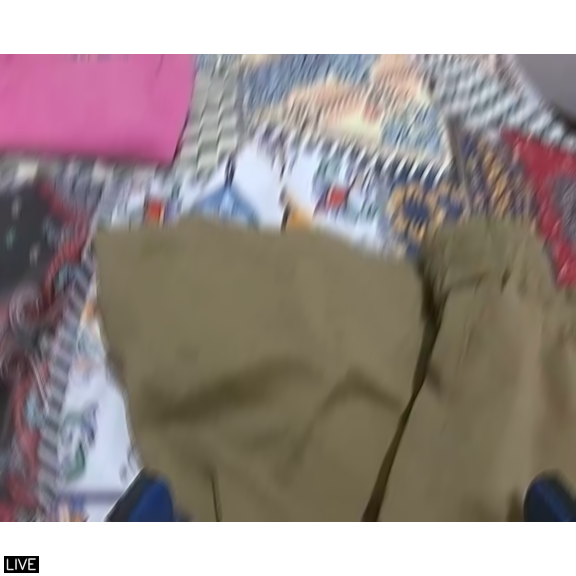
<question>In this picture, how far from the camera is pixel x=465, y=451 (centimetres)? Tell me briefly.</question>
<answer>I'd estimate 12.3cm.</answer>
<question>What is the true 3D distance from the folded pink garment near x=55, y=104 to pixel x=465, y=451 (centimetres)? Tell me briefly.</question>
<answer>It comes to 34.7cm.</answer>
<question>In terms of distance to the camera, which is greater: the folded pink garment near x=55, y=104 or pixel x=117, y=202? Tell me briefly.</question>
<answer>The folded pink garment near x=55, y=104 is the more distant one.</answer>
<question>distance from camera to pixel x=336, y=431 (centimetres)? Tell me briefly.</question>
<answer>It's 13.9cm away.</answer>
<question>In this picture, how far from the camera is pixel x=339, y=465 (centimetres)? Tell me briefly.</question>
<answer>I'd say 13.0cm.</answer>
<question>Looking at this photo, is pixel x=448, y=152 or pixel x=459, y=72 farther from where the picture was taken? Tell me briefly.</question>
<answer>It's pixel x=459, y=72.</answer>
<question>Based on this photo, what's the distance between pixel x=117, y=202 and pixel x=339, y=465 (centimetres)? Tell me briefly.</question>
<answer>Best guess: 19.6cm.</answer>
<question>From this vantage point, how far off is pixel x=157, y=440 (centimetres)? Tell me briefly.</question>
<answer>The depth is 13.6cm.</answer>
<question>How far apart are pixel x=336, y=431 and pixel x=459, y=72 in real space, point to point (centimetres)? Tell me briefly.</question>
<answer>Looks like 42.7cm.</answer>
